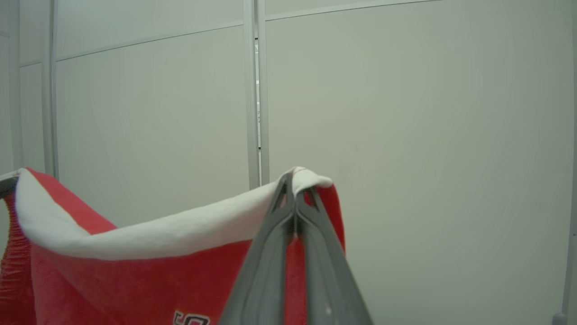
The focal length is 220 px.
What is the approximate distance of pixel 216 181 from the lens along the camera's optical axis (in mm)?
848

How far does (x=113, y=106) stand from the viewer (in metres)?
0.935

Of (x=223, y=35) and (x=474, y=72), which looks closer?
(x=474, y=72)

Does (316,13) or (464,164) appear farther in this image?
(316,13)

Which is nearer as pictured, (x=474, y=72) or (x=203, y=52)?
(x=474, y=72)

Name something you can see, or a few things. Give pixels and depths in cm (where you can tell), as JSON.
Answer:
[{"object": "red shorts", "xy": [113, 270]}, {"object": "thin gray post", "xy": [251, 90], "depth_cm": 81.4}]

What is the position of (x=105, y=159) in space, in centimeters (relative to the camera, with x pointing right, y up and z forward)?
(-79.6, 1.2, 94.7)

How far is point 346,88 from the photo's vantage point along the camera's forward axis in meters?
0.752

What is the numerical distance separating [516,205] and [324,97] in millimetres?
687

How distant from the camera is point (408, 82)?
2.344ft

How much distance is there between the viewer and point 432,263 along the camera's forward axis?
70.5cm

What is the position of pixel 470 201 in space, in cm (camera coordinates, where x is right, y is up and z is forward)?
(56.8, -12.2, 68.3)

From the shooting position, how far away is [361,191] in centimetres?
74.7

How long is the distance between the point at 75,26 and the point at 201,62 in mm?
696

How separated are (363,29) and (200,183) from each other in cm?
80.1

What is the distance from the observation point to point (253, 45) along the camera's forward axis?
0.813m

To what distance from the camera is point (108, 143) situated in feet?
3.089

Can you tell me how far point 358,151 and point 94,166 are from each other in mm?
1110
